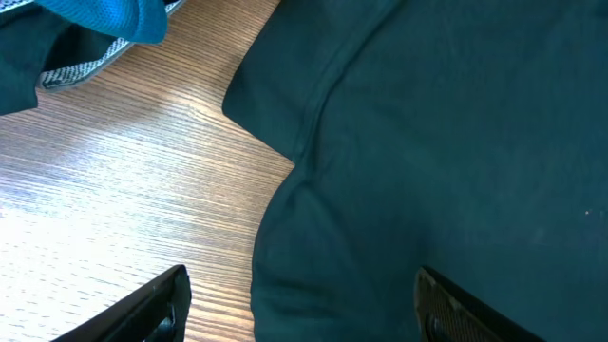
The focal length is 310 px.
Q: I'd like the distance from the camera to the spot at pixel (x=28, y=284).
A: 21.6 cm
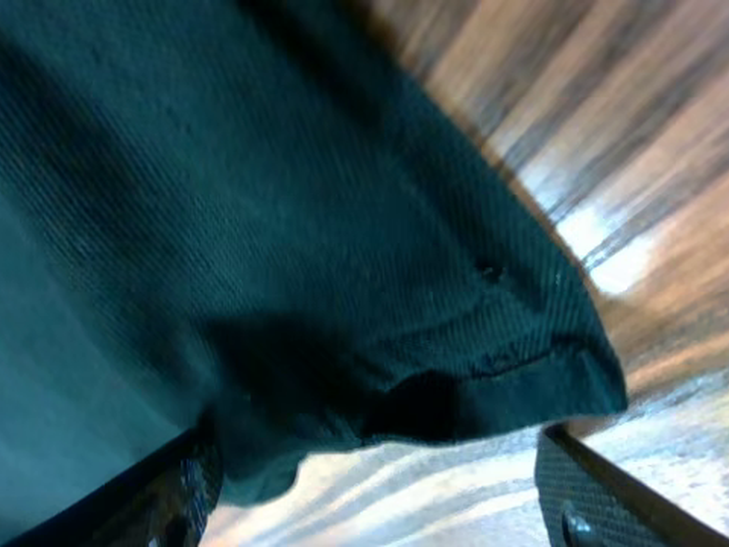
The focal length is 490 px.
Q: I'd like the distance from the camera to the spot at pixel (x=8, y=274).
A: 10.0 cm
